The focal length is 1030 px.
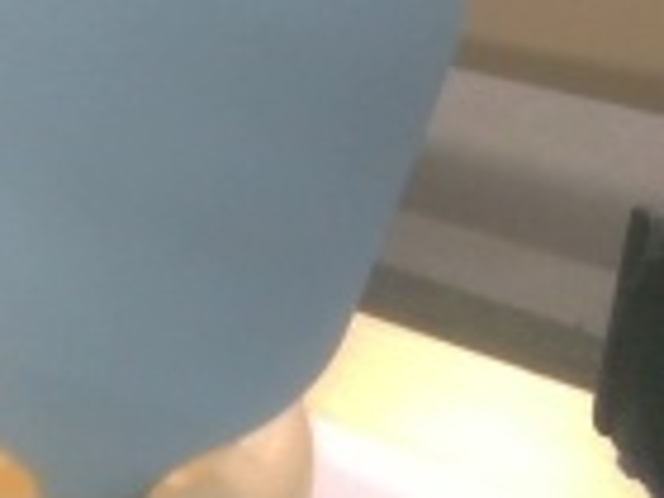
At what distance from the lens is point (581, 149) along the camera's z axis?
2.260 m

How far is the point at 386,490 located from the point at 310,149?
0.742 ft

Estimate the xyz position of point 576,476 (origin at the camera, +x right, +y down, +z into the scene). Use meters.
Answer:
(0.082, 0.079, 0.400)

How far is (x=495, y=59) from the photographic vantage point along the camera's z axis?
177.3 cm

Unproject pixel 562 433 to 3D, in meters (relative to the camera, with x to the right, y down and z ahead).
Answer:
(0.081, 0.068, 0.421)

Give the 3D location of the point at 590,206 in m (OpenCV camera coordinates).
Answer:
(0.473, -0.087, 2.149)

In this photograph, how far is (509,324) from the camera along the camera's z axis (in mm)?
1759

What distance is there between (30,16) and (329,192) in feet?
0.157

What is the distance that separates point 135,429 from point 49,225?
47 millimetres

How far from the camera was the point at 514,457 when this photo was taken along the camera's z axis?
15.85 inches

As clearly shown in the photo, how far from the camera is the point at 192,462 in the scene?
19.5 cm

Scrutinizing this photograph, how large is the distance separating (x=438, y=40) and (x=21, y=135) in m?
0.055

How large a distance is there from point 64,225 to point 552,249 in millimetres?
1897

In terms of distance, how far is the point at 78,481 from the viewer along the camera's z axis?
6.95 inches

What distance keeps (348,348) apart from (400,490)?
110mm

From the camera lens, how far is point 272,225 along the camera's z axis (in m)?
0.144

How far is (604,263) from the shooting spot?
77.47 inches

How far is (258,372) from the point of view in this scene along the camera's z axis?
6.51 inches
